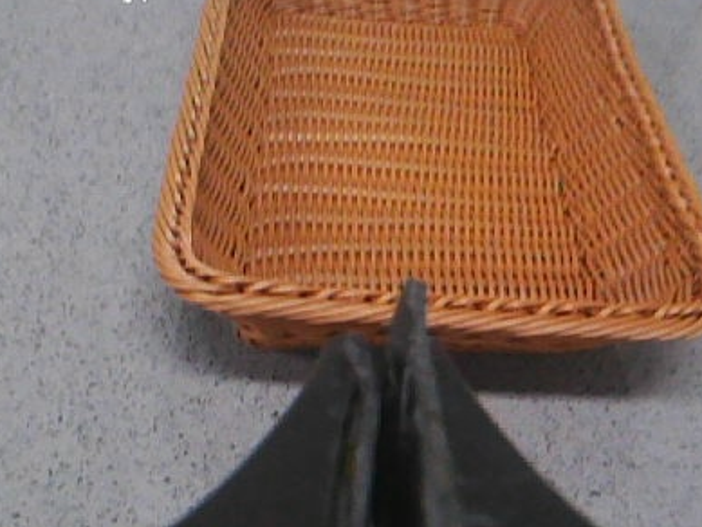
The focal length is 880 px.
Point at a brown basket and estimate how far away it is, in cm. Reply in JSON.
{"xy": [417, 100], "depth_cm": 53.7}
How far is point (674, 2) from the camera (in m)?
0.701
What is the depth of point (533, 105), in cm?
55.0
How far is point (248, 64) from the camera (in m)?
0.510
